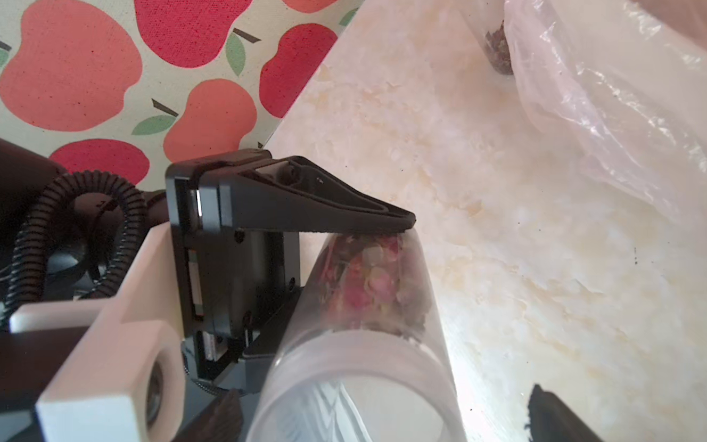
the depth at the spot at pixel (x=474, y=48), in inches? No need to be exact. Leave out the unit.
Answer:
17
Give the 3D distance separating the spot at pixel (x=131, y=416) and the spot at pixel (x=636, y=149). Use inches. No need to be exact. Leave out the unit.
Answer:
7
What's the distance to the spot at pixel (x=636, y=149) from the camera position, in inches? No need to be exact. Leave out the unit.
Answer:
5
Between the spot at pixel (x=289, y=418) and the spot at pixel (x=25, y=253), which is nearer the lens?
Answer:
spot at pixel (x=289, y=418)
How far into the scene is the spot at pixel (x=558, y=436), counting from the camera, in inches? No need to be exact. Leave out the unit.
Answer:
3
